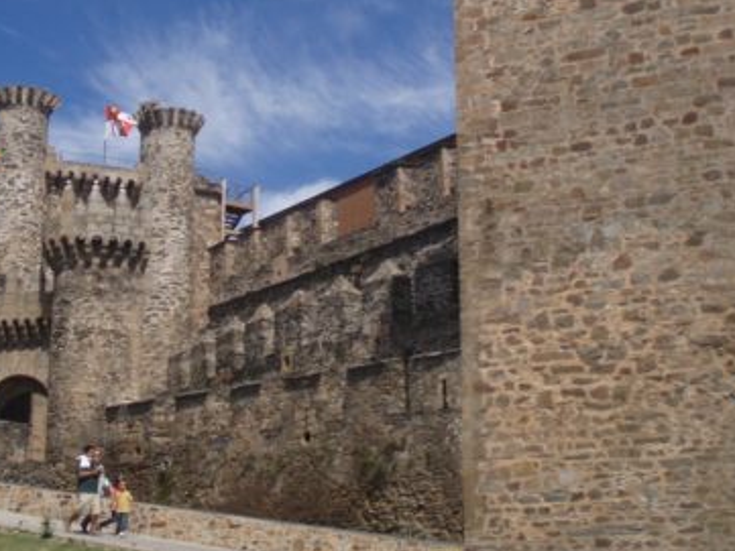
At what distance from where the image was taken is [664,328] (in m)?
13.9

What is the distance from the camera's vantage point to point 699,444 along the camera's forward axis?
1363 centimetres

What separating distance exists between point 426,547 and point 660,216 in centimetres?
405

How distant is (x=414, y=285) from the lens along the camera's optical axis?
24.9 metres

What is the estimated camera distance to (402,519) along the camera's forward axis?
63.5 ft

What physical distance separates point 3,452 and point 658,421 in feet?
60.0

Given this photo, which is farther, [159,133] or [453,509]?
[159,133]

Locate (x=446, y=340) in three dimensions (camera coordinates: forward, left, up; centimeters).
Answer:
(2337, -132, -109)

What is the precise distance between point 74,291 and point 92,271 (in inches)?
26.7

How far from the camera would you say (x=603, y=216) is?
14.4 meters

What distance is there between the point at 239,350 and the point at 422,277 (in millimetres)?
7801

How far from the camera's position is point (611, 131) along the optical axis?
47.7 feet

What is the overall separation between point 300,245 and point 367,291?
9.90 m

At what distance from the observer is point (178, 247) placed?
122 feet

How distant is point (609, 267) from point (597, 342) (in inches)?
30.6

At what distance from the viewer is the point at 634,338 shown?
14042 mm

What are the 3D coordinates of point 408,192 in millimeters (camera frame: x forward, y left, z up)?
(32943, -954, 1965)

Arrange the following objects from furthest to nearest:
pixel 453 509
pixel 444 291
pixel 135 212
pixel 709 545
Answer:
1. pixel 135 212
2. pixel 444 291
3. pixel 453 509
4. pixel 709 545

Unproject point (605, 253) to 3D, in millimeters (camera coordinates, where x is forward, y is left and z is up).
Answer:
(14320, -2411, 228)

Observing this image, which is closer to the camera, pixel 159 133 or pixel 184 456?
pixel 184 456

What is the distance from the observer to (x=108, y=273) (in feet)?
109

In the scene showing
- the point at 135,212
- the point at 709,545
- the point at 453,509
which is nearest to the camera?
the point at 709,545
